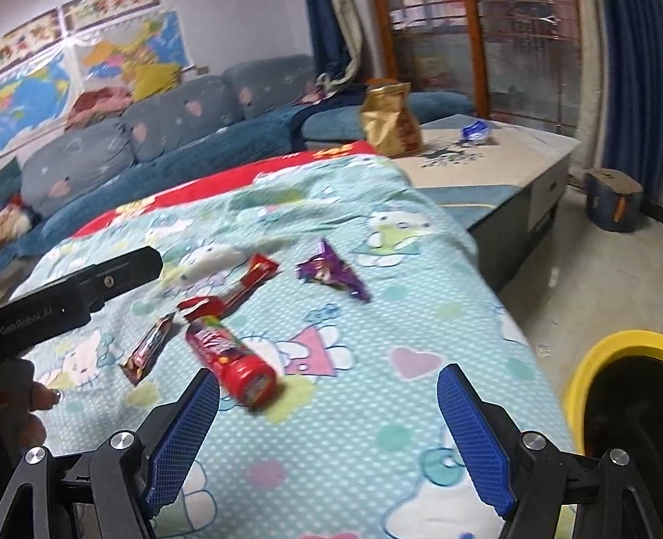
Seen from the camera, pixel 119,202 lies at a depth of 1.7m.
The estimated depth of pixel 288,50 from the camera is 2.9m.
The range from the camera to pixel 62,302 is 0.1m.
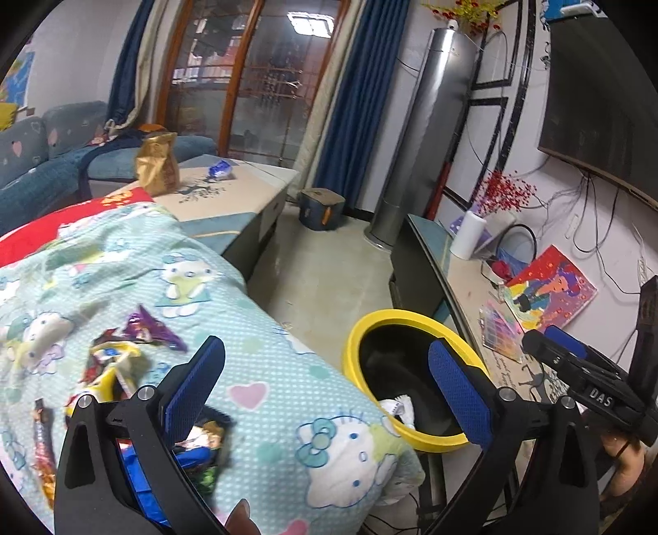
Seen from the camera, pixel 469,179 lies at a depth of 1.4m.
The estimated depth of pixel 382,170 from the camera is 2.0m.
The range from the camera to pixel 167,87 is 1.7m.
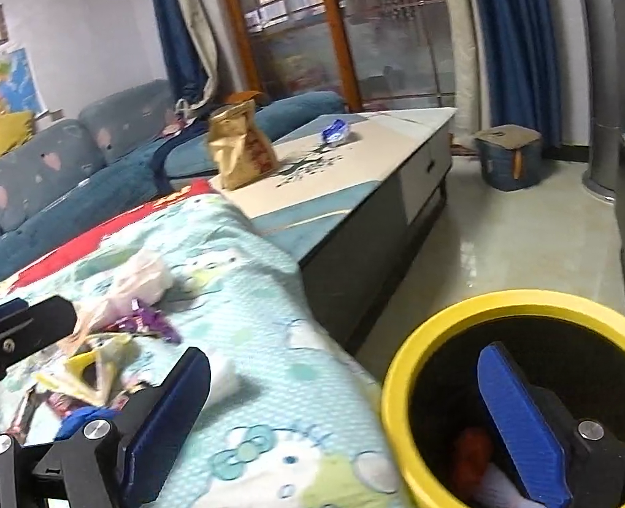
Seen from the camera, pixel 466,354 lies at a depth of 0.4m.
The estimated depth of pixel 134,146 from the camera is 2.7m.
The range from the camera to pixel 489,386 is 0.1m.
